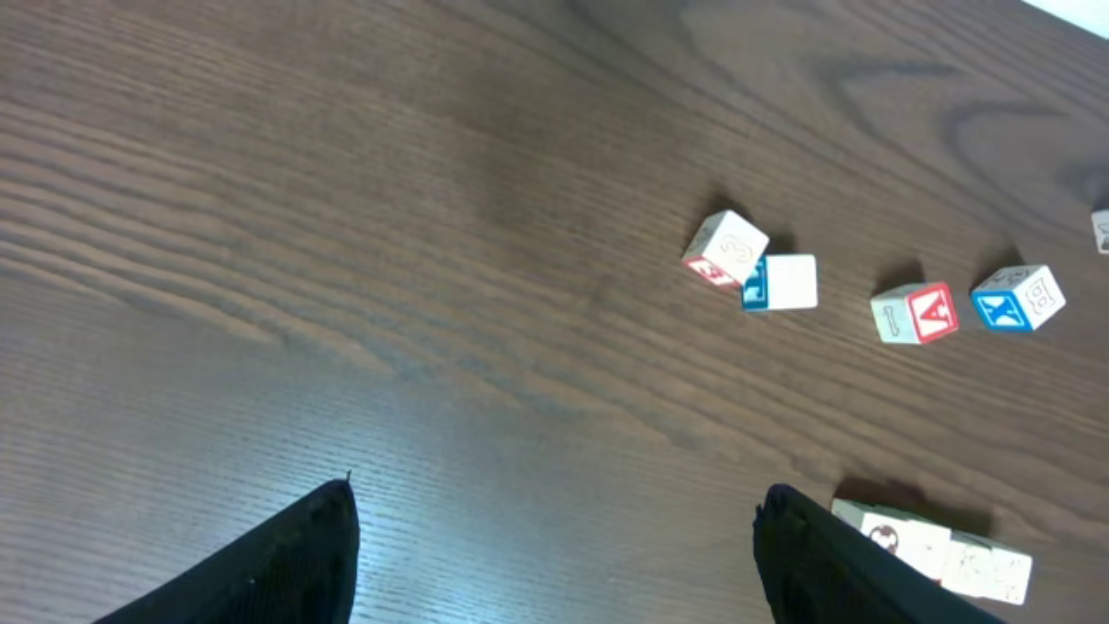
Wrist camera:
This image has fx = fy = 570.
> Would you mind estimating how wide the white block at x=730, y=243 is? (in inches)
Roughly 1.4 inches.
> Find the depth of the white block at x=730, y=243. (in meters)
Roughly 0.307 meters.
